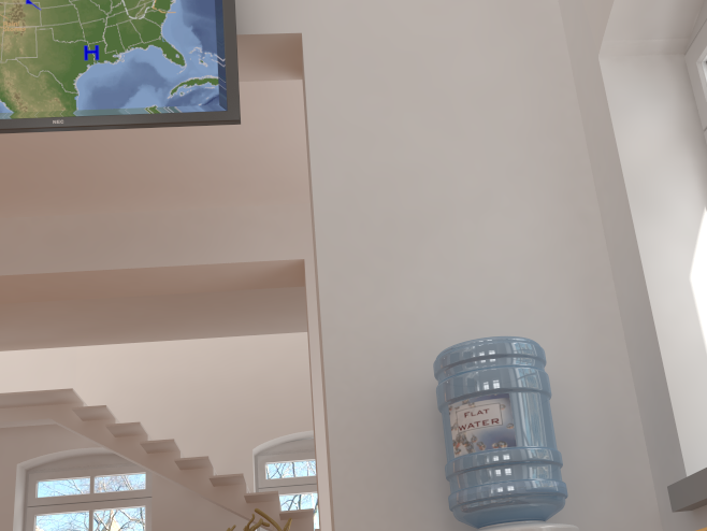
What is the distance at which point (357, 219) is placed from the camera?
12.0ft

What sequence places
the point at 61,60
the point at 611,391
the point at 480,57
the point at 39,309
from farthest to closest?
the point at 39,309
the point at 480,57
the point at 61,60
the point at 611,391

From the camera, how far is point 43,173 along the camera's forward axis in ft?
18.8

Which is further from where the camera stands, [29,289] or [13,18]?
[29,289]

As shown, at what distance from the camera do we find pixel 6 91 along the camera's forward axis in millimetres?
3683

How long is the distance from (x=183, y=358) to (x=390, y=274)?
679cm

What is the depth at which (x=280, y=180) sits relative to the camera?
604cm

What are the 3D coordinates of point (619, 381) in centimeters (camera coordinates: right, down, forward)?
(97, 42, 345)

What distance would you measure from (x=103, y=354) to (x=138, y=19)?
22.2 ft

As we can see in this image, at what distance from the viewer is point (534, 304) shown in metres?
3.55

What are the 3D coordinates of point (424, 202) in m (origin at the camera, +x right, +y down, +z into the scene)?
(0.28, -0.24, 3.69)

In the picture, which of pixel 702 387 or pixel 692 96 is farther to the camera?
pixel 692 96

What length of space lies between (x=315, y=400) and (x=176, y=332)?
3070 millimetres

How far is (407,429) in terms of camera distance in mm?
3350

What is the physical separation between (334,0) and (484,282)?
1.40 m

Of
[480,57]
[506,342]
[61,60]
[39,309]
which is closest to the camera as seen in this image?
[506,342]

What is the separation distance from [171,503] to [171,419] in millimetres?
831

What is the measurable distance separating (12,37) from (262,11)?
0.99 meters

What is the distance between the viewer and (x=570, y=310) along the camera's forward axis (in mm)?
3545

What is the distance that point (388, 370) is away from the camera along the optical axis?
3.43 metres

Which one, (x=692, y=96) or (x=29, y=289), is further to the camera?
(x=29, y=289)

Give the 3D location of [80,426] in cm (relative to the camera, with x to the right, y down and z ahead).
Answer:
(-255, 150, 905)

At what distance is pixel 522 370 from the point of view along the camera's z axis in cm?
300
